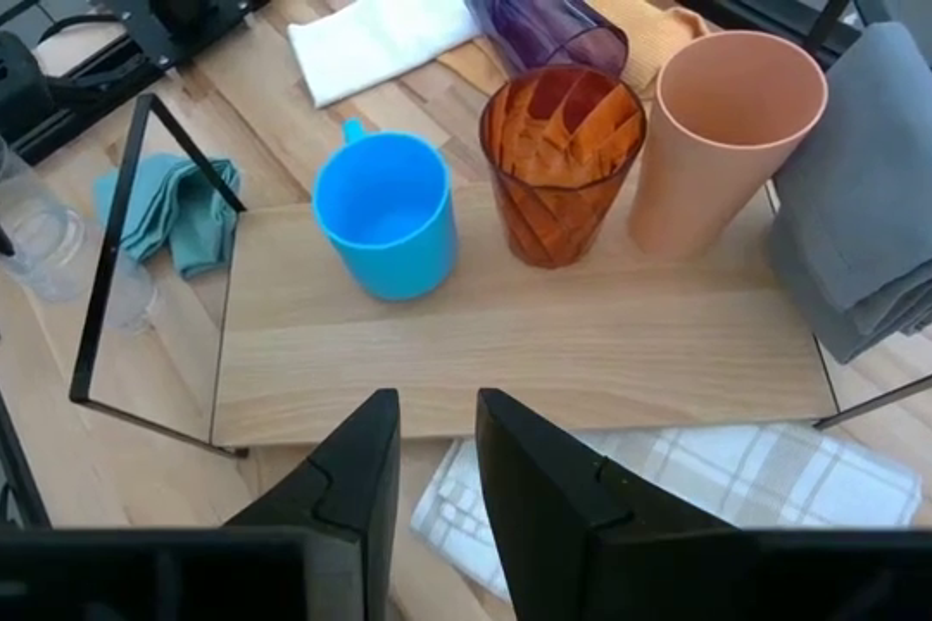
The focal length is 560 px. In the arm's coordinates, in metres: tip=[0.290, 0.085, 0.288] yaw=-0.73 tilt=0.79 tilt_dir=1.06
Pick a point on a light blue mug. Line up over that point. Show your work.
Light blue mug: pixel (389, 216)
Spot straight below the gripper: (497, 509)
Gap right in the picture ≈ -0.066 m
Gap up in the picture ≈ 0.212 m
Picture right, in the arm's axes = (cos(yaw), sin(yaw)) = (cos(-0.73), sin(-0.73)) = (0.745, -0.667)
Picture up, in the arm's axes = (-sin(yaw), cos(yaw)) = (0.667, 0.745)
Move = gap right × picture right + gap up × picture up = -0.066 × (0.745, -0.667) + 0.212 × (0.667, 0.745) = (0.092, 0.202) m
Goal = tip + move = (0.290, 0.085) + (0.092, 0.202) = (0.382, 0.287) m
Length of the move = √(0.092² + 0.202²) = 0.222 m
Lined up already (within 0.02 m)? 0.222 ≥ 0.02, so no
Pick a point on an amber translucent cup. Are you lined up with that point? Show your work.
Amber translucent cup: pixel (561, 156)
Spot straight below the gripper: (497, 509)
Gap right in the picture ≈ 0.059 m
Gap up in the picture ≈ 0.214 m
Picture right, in the arm's axes = (cos(yaw), sin(yaw)) = (cos(-0.73), sin(-0.73)) = (0.745, -0.667)
Picture up, in the arm's axes = (-sin(yaw), cos(yaw)) = (0.667, 0.745)
Move = gap right × picture right + gap up × picture up = 0.059 × (0.745, -0.667) + 0.214 × (0.667, 0.745) = (0.187, 0.120) m
Goal = tip + move = (0.290, 0.085) + (0.187, 0.120) = (0.477, 0.205) m
Length of the move = √(0.187² + 0.120²) = 0.222 m
Lined up (within 0.02 m)? 0.222 ≥ 0.02, so no
